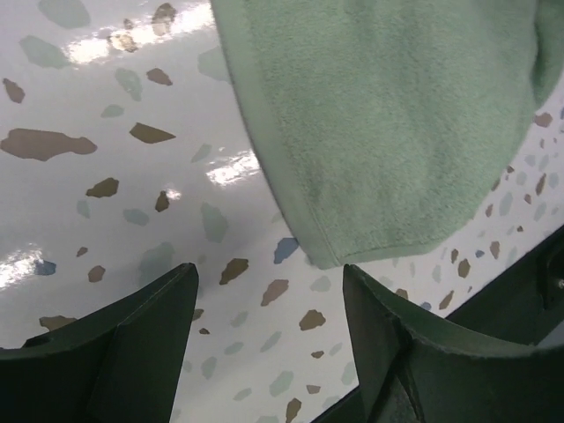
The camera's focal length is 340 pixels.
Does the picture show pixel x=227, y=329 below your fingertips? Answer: yes
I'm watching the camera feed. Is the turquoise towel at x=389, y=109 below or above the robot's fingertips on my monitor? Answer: above
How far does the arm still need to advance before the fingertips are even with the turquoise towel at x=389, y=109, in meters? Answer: 0.075 meters
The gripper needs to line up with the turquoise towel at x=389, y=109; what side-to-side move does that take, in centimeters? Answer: right by 6.0 centimeters
